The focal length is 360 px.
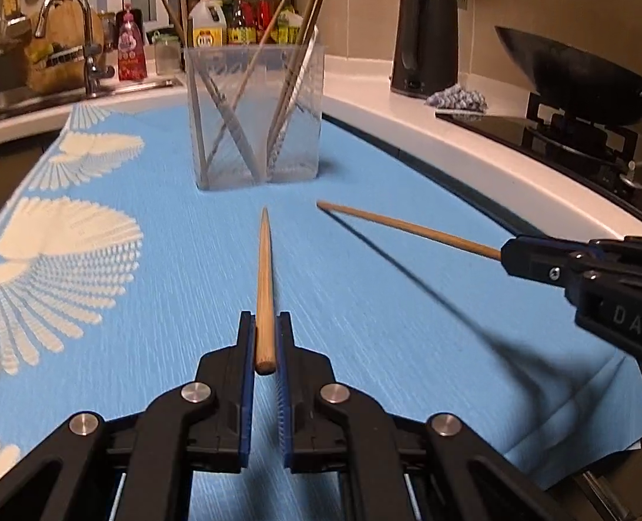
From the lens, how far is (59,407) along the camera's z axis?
0.456ft

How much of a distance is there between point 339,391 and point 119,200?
0.35 meters

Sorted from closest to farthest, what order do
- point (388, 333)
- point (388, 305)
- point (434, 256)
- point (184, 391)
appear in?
point (184, 391) < point (388, 333) < point (388, 305) < point (434, 256)

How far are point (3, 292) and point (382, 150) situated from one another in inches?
20.16

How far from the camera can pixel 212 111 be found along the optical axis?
0.34 metres

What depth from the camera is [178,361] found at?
184 millimetres

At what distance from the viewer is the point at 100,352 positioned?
0.584 ft

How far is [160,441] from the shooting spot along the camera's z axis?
61 millimetres

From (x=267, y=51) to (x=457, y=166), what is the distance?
0.24 metres

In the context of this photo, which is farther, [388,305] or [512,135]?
[512,135]

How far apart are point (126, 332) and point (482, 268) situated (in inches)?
10.56

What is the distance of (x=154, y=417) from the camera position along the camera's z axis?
0.07m

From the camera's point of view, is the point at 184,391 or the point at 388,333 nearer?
the point at 184,391

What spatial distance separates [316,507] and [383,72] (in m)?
1.09

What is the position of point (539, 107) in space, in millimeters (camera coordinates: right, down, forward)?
(421, -268, 542)

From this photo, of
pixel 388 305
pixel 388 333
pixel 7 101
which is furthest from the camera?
pixel 7 101

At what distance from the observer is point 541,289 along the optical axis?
0.26 meters

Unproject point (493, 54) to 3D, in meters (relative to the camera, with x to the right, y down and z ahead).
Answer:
(0.530, -0.577, 0.845)

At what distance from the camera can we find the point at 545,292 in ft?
0.84

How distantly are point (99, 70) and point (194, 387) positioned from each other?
1216 millimetres

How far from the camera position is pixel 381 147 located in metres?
0.53

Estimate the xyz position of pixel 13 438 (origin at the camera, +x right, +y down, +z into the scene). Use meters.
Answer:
(-0.145, 0.094, 0.113)
